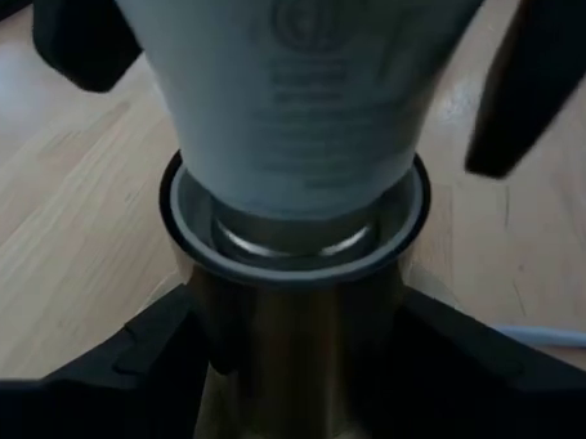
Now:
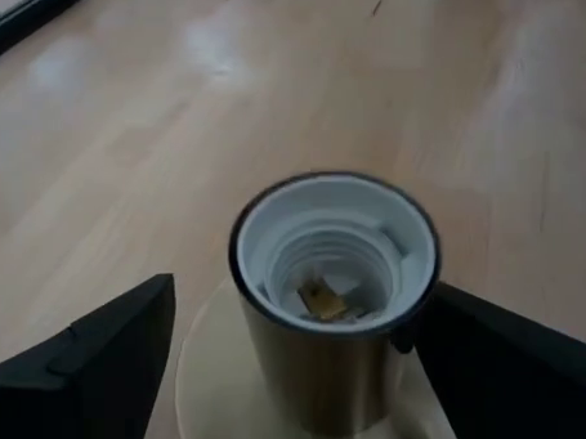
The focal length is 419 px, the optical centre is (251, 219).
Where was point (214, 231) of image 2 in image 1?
[147, 232]
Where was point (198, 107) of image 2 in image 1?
[140, 108]
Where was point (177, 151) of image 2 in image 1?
[113, 152]
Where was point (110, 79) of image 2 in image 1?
[50, 82]
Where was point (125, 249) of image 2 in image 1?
[48, 254]
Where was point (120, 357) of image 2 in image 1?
on the gripper
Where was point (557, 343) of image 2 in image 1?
on the gripper
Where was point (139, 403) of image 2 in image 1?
on the gripper
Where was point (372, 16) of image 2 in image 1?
hidden
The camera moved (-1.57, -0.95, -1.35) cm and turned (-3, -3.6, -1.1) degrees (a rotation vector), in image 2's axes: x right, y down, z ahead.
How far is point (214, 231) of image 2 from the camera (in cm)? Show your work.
Same point in image 1: (147, 232)
Lens distortion: small
Without the rotation = (147, 232) rotated by (3, 3.6, 1.1) degrees = (175, 208)
Parallax in x = 175 − 214 = -39 px
Pixels from centre = 175 − 251 = -76 px
Depth = (focal length × move right − pixels from centre × move ahead) ÷ parallax = (419 × (-1.57) − (-76) × (-1.35)) ÷ (-39) = (-657.83 − 102.6) ÷ (-39) = -760.43 ÷ (-39) = 19.5 cm
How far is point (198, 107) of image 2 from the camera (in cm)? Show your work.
Same point in image 1: (140, 108)
Lens distortion: small
Without the rotation = (140, 108) rotated by (3, 3.6, 1.1) degrees = (169, 84)
Parallax in x = 169 − 198 = -29 px
Pixels from centre = 169 − 251 = -82 px
Depth = (focal length × move right − pixels from centre × move ahead) ÷ parallax = (419 × (-1.57) − (-82) × (-1.35)) ÷ (-29) = (-657.83 − 110.7) ÷ (-29) = -768.53 ÷ (-29) = 26.5 cm
